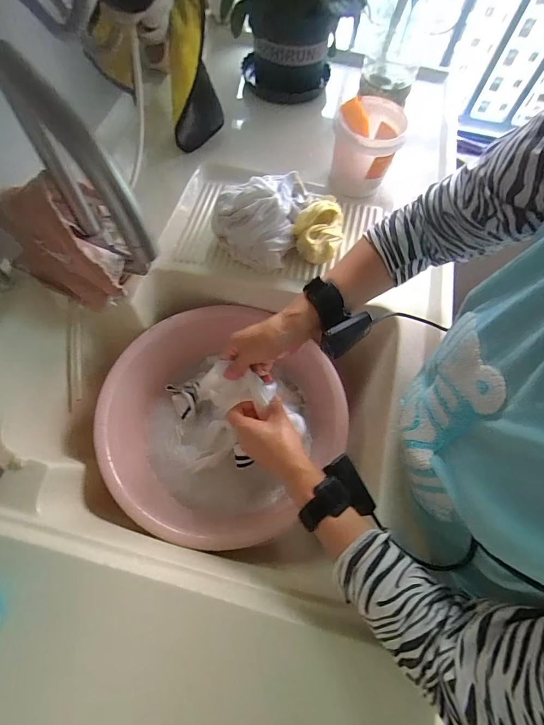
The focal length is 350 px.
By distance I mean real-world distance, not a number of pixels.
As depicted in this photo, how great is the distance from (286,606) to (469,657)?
7.19 inches

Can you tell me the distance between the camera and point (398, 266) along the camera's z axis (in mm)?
430

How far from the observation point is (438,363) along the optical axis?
346 millimetres

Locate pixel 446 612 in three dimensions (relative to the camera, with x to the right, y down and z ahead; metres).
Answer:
(0.146, 0.210, 0.296)

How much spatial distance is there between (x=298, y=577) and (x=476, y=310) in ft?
1.22

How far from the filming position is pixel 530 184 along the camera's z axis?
0.956 ft

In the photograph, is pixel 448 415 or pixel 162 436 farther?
pixel 162 436

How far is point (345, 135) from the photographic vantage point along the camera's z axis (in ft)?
1.86

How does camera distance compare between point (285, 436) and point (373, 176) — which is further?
point (373, 176)

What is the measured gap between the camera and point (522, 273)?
0.27 m

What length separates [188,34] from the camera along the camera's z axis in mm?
516

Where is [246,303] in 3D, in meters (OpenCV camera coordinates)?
(-0.044, -0.101, 0.611)

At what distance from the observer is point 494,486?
25.4cm

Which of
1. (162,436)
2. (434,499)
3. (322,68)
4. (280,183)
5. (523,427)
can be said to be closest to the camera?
(523,427)

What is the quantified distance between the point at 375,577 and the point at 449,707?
0.303 ft

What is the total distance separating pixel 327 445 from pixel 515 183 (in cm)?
40.1

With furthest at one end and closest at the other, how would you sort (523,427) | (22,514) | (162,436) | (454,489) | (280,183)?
1. (162,436)
2. (280,183)
3. (22,514)
4. (454,489)
5. (523,427)

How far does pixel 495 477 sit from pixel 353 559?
0.508 feet

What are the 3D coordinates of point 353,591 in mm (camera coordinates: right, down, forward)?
(76, 214, 330)

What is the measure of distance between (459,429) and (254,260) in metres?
0.38

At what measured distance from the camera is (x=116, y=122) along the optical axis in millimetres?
627

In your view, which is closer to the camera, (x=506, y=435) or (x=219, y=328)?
(x=506, y=435)

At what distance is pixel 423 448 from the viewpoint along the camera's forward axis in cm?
34.9
